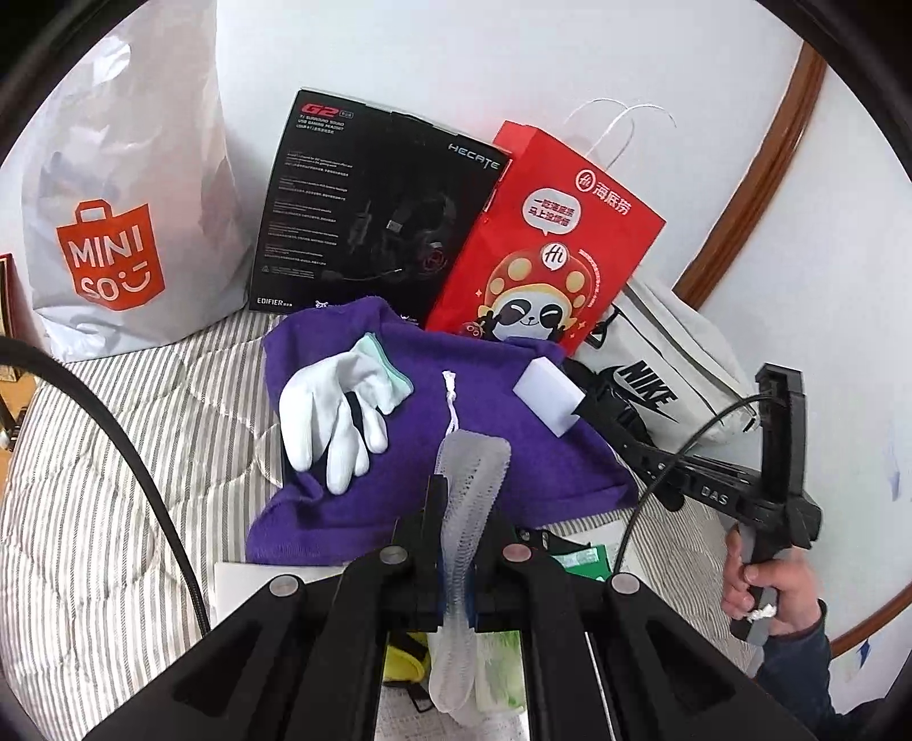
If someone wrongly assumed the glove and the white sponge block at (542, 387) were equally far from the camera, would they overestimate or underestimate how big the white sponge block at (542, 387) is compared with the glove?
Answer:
underestimate
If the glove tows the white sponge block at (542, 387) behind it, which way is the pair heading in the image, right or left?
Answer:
left
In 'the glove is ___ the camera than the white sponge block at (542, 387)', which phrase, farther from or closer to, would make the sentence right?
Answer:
closer to
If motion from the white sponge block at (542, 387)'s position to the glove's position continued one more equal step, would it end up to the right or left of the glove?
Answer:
left
